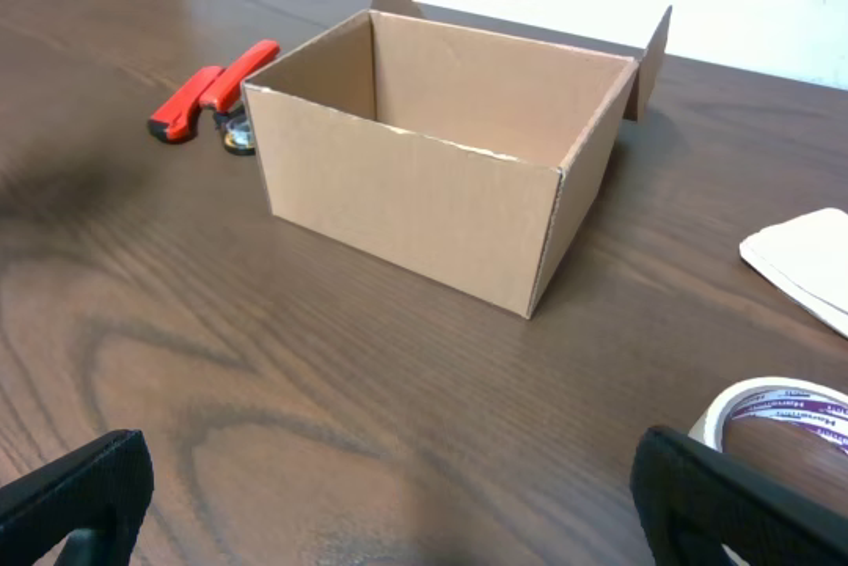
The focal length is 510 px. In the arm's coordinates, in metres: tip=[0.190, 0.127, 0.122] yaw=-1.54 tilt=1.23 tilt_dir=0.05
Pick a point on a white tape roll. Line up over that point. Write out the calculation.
White tape roll: pixel (801, 423)
Going straight down, the gripper lands: below the picture
Offset right in the picture ~ 0.189 m
Offset up in the picture ~ 0.083 m
Picture right, in the arm's axes = (cos(yaw), sin(yaw)) = (cos(-1.54), sin(-1.54)) = (0.031, -1.000)
Picture up, in the arm's axes = (-sin(yaw), cos(yaw)) = (1.000, 0.031)
Move = offset right * picture right + offset up * picture up = 0.189 * (0.031, -1.000) + 0.083 * (1.000, 0.031) = (0.089, -0.186) m
New position = tip + move = (0.190, 0.127) + (0.089, -0.186) = (0.279, -0.059) m
Length of the move = sqrt(0.089**2 + (-0.186)**2) = 0.206 m
Lined up to begin with (within 0.02 m)? 0.206 >= 0.02, so no
